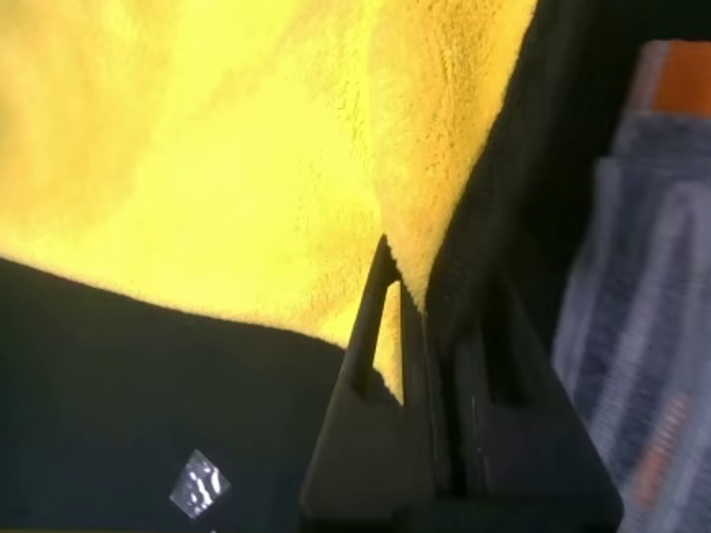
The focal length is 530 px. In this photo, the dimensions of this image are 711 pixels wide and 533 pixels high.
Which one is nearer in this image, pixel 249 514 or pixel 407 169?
pixel 407 169

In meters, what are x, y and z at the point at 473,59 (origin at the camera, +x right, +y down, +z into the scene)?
(0.025, -0.044, 0.111)

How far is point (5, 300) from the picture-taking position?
26.4 cm

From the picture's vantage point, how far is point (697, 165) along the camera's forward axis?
13.9 centimetres

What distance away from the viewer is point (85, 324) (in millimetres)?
245

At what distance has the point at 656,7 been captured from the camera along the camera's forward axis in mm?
149

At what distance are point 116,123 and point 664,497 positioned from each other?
21.6 cm

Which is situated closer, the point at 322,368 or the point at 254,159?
the point at 254,159

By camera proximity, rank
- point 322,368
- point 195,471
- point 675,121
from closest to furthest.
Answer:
point 675,121, point 322,368, point 195,471

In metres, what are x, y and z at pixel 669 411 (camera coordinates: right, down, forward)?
(0.089, 0.041, 0.144)

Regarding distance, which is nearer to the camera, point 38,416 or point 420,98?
point 420,98

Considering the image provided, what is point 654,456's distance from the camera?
0.482 feet

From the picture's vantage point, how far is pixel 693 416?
0.142 meters

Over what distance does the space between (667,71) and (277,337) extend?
0.158 metres

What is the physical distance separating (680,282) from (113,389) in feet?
0.742

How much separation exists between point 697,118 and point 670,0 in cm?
3.8

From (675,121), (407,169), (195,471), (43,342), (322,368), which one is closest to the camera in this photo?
(407,169)

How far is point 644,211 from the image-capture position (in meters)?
0.146

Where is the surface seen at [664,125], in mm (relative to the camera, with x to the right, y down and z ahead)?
(88, -40, 145)

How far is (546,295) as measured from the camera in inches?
6.39

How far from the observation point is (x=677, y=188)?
0.141m

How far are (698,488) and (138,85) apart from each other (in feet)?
0.716
